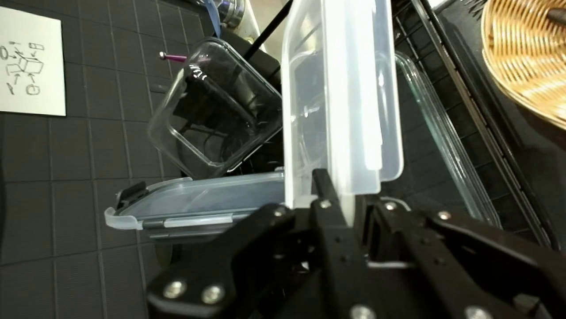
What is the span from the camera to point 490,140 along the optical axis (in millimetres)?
250

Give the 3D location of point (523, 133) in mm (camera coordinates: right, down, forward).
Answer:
(201, -22, 271)

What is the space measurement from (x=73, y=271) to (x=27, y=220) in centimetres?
8.0

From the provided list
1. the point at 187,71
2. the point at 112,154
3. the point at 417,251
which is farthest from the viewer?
the point at 112,154

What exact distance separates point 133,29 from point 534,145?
63.7cm

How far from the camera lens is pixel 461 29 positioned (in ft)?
1.02

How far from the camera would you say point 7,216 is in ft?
1.23

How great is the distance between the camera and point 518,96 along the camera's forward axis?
0.23 metres

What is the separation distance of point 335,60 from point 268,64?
271 mm

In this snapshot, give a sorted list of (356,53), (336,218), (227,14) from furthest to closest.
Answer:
(227,14)
(356,53)
(336,218)

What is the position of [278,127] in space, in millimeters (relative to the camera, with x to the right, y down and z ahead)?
(-6, -41, 413)

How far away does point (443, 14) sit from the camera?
323 millimetres

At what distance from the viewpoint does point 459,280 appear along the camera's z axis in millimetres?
79

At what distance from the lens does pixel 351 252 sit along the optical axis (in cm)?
9.2

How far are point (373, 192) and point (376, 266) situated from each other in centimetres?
5.2

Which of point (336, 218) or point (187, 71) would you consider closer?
point (336, 218)

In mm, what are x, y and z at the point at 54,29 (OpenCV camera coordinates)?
(-363, -206, 514)

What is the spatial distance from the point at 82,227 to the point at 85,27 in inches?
13.71

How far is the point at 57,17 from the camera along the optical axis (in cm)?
53.0

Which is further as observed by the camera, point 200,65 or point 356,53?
point 200,65

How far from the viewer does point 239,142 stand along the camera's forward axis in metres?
0.45

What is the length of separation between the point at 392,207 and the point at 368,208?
0.037ft

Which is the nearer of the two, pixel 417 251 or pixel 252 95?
pixel 417 251
